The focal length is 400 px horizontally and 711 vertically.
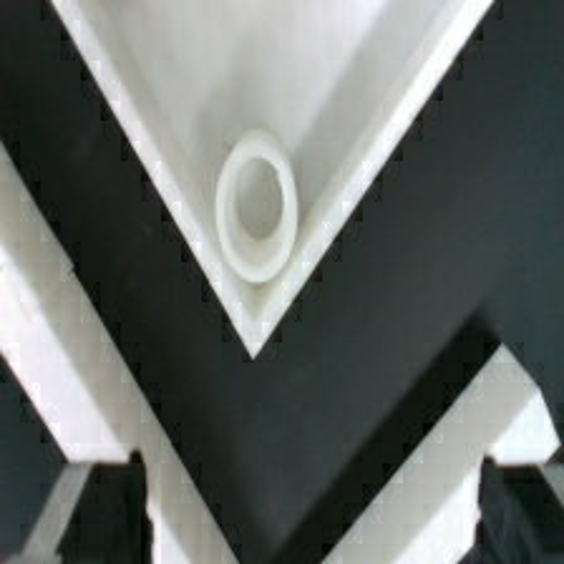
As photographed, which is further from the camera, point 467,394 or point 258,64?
point 467,394

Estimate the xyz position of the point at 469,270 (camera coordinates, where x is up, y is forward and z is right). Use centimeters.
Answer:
(0.2, 19.6, 9.0)

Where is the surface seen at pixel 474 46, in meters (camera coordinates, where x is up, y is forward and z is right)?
(0.058, 0.179, 0.084)

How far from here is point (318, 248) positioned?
164 millimetres

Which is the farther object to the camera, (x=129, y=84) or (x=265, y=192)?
(x=265, y=192)

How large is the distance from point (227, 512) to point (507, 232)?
16.2 centimetres

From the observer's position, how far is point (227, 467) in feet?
0.684

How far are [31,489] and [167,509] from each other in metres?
0.081

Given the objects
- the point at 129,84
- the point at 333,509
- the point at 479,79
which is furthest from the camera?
the point at 333,509

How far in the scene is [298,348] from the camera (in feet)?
0.654

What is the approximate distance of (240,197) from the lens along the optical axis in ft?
0.605

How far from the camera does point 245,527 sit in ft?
0.705

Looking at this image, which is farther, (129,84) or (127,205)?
(127,205)

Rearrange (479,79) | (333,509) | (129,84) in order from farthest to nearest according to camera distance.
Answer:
(333,509)
(479,79)
(129,84)

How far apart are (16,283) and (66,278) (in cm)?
2.3

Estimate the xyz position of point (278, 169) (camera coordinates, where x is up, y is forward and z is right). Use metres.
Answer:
(0.025, 0.161, -0.003)

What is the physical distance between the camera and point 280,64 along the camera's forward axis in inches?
6.91

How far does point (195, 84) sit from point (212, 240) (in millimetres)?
42

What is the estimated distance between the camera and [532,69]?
182 millimetres

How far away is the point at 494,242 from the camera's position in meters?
0.195

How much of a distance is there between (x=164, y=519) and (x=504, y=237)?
17.7 centimetres

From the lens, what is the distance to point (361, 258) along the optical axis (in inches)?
7.59

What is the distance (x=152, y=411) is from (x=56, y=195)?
0.072 meters
